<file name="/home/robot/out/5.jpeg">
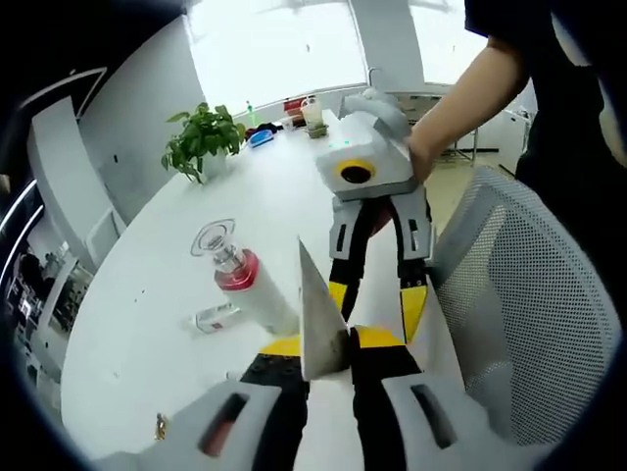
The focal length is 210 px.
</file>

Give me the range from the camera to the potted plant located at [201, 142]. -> 64.0 cm
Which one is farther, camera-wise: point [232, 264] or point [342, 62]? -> point [342, 62]
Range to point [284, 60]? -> 157.2 cm
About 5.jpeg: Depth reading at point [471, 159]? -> 187.7 cm
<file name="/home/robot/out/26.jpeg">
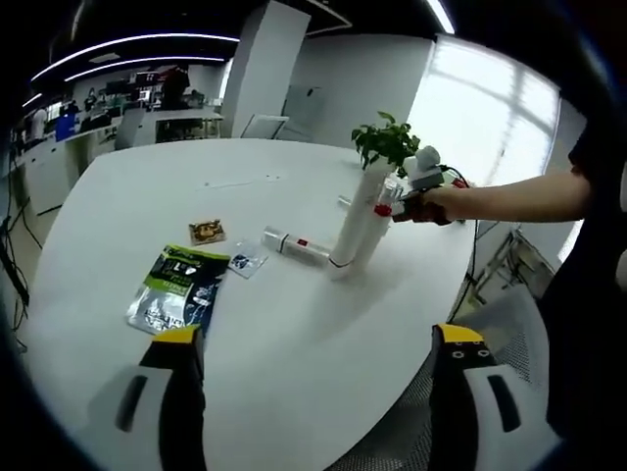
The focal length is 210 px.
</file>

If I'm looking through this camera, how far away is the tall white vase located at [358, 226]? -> 28.1 cm
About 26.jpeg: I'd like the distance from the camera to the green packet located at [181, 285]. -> 23.4 cm
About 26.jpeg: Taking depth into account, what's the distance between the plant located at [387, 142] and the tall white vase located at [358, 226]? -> 77.6 cm
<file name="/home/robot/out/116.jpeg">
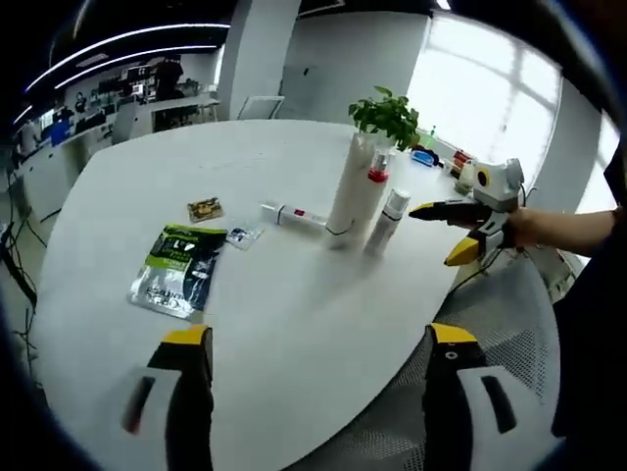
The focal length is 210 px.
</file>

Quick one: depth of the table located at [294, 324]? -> 22.7 cm
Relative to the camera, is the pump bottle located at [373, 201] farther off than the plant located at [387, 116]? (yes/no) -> no
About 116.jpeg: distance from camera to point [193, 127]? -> 78.7 cm
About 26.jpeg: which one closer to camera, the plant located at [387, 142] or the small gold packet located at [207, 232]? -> the small gold packet
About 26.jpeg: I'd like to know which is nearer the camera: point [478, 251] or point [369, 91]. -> point [478, 251]
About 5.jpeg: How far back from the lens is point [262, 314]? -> 19.3 cm
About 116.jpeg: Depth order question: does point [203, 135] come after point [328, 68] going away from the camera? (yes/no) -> no
